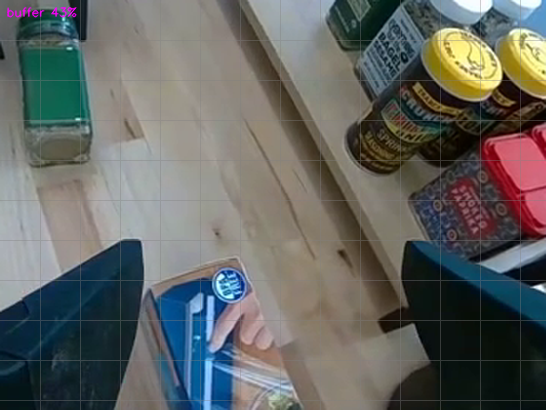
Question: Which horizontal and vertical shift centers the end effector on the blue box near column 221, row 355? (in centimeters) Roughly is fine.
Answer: left by 2 cm, down by 12 cm

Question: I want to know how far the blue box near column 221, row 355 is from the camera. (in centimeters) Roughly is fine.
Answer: roughly 26 cm

